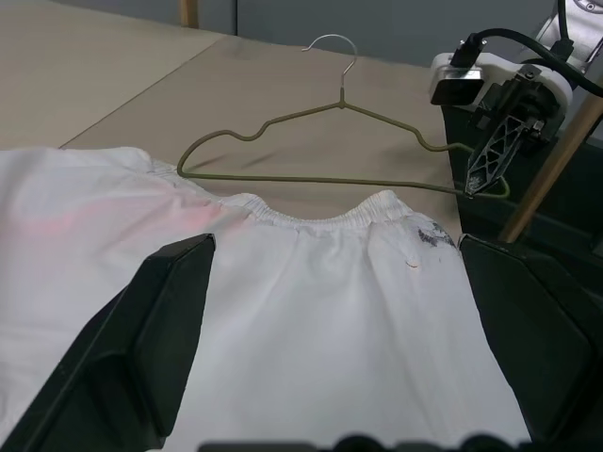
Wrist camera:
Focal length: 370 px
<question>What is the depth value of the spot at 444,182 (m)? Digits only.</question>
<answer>0.353</answer>
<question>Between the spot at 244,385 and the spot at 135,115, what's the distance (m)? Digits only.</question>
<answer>0.336</answer>
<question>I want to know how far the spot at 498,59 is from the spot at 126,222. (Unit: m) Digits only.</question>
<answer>0.314</answer>
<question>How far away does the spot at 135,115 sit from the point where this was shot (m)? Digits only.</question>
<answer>0.405</answer>
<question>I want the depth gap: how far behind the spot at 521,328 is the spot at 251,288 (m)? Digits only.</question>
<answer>0.155</answer>
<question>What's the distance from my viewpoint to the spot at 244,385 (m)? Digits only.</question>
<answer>0.186</answer>
